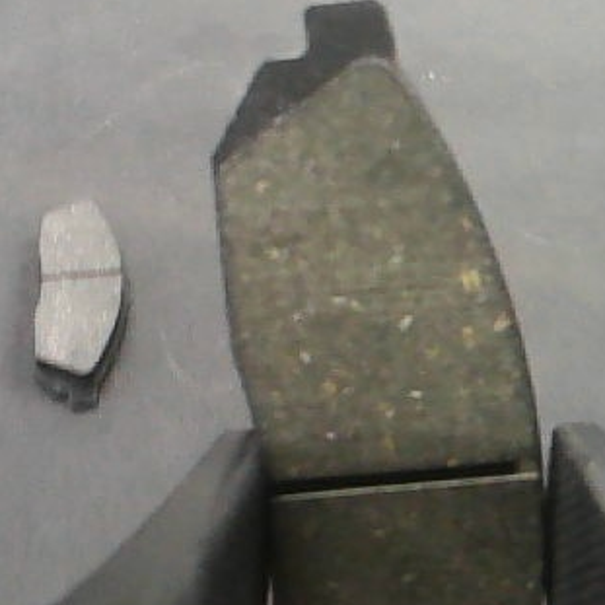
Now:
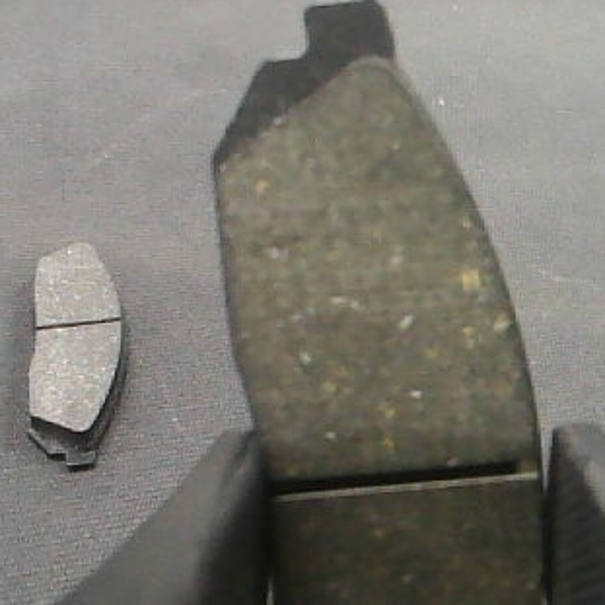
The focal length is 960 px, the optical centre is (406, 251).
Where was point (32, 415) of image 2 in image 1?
[37, 359]
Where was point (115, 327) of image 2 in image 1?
[116, 279]
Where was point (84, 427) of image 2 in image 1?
[86, 371]
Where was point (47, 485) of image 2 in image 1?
[52, 423]
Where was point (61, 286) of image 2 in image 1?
[64, 241]
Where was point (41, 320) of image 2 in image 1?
[46, 271]
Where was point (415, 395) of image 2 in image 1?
moved
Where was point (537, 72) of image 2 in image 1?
[526, 50]
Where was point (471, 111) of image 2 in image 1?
[461, 85]
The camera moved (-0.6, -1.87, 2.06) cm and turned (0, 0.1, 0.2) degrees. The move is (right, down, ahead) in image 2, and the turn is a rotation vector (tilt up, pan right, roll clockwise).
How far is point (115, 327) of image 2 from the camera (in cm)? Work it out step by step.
Match in image 1: (116, 279)
Lens distortion: small
Corrected for the turn = (116, 279) rotated by (0, -0.1, -0.2) degrees = (114, 280)
Parallax in y = 280 − 327 = -47 px
Pixels from centre = 280 − 251 = 29 px
Depth = (focal length × move down − pixels from centre × move ahead) / parallax = (960 × (-1.87) − 29 × 2.06) / (-47) = (-1795.2 − 59.74) / (-47) = -1854.94 / (-47) = 39.5 cm
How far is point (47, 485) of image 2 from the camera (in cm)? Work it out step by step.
Match in image 1: (52, 423)
Lens distortion: small
Corrected for the turn = (52, 423) rotated by (0, -0.1, -0.2) degrees = (51, 424)
Parallax in y = 424 − 485 = -61 px
Pixels from centre = 424 − 251 = 173 px
Depth = (focal length × move down − pixels from centre × move ahead) / parallax = (960 × (-1.87) − 173 × 2.06) / (-61) = (-1795.2 − 356.38) / (-61) = -2151.58 / (-61) = 35.3 cm
